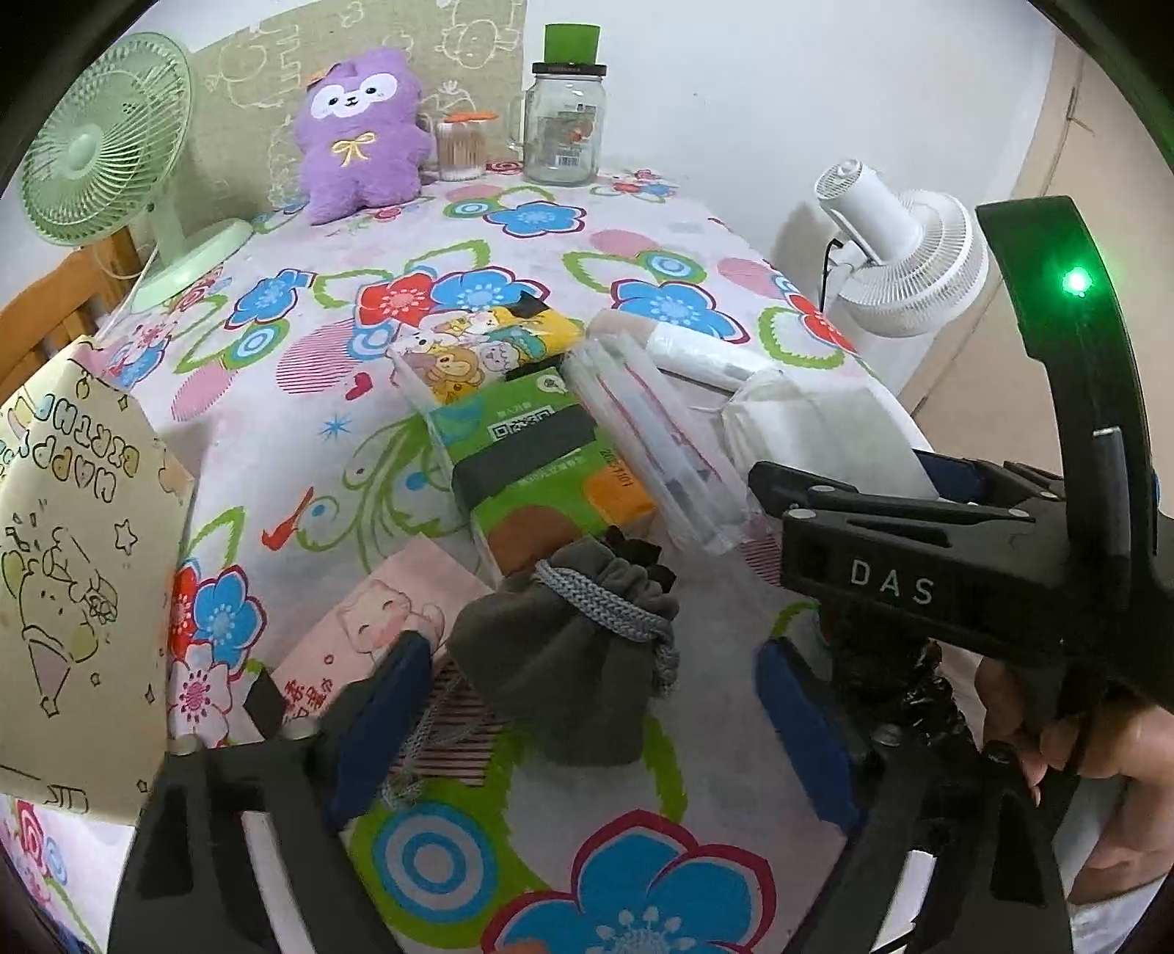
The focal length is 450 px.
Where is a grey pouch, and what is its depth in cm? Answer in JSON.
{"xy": [577, 684], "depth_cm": 10.0}
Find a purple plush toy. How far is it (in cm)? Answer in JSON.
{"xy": [376, 173], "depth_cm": 29.7}
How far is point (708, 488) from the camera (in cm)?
14.4
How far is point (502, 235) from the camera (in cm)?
28.7
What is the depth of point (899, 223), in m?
0.415
